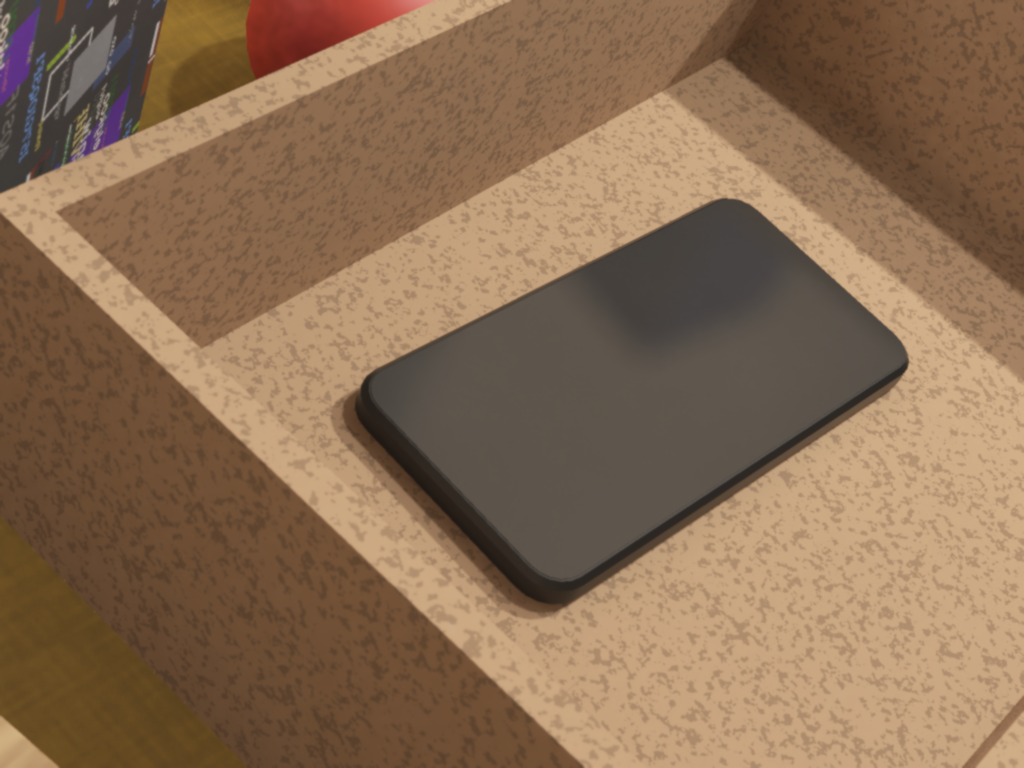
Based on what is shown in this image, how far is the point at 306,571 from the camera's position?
13.13 inches

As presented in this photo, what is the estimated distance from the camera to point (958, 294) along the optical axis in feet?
1.765

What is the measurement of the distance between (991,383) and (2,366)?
269 mm

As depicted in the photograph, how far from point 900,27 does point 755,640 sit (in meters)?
0.207

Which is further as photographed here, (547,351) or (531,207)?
(531,207)

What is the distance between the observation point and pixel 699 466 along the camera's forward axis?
0.451 metres

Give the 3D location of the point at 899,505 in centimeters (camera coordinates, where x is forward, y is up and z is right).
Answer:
(47.5, -3.0, 9.5)

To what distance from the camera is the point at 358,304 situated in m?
0.462

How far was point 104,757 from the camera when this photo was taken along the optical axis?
0.367m

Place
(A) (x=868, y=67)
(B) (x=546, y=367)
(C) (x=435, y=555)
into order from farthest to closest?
(A) (x=868, y=67)
(B) (x=546, y=367)
(C) (x=435, y=555)

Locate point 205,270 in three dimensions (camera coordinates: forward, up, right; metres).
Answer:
(0.413, 0.024, -0.065)

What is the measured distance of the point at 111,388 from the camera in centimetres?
34.8

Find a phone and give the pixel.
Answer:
[629, 395]

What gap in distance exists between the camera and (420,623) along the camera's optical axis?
1.046ft

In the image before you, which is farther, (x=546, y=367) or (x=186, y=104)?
(x=186, y=104)

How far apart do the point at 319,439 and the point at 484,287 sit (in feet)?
0.232

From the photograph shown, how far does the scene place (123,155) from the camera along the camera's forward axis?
1.200 ft

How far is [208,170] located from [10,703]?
0.110 m
